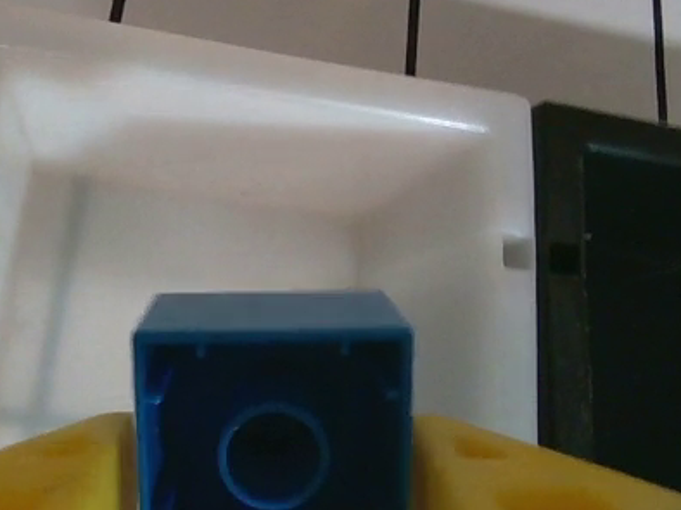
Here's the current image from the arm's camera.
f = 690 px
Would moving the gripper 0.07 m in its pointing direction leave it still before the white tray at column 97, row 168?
Yes
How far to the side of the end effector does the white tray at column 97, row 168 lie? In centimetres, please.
From here, 4.5 cm left.
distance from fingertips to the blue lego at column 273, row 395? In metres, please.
It's 0.012 m.
